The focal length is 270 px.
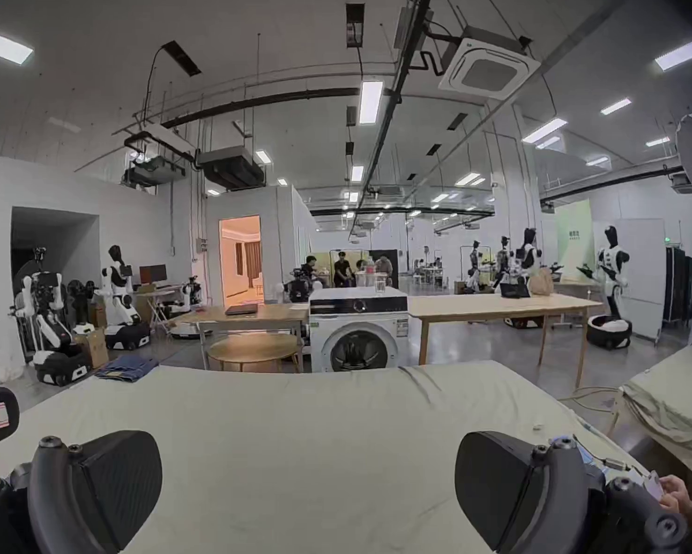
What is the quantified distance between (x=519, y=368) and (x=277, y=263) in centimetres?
549.0

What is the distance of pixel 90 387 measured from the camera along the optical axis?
27.63 inches

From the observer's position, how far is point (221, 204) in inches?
240.90

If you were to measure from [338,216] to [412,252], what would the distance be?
8.189ft

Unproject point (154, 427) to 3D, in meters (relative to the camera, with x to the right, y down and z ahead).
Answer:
(-0.569, 0.448, 0.566)

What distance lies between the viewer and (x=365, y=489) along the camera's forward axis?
0.433m

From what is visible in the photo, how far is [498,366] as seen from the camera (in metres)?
1.047

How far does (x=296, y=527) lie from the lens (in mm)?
325

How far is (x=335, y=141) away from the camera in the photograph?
26.560ft

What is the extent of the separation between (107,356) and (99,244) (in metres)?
2.527

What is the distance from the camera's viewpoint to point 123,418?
0.564 m

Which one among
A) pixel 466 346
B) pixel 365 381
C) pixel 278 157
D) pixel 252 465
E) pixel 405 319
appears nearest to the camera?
pixel 252 465

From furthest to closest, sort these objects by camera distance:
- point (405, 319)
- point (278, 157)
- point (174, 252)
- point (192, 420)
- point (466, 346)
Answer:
point (278, 157) > point (174, 252) > point (466, 346) > point (405, 319) > point (192, 420)

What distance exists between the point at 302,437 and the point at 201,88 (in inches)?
254.51

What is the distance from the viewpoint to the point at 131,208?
4.261 meters

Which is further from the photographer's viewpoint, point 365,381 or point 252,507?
point 365,381

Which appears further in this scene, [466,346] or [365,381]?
[466,346]

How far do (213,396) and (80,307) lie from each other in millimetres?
4308

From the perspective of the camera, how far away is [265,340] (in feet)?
6.836

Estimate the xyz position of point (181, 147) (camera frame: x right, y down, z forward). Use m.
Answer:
(-2.844, -2.435, 3.828)

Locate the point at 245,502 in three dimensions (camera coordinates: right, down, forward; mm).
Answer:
(-184, 447, 369)

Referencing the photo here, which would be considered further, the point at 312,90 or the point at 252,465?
the point at 312,90

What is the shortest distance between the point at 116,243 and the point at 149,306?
5.093 ft
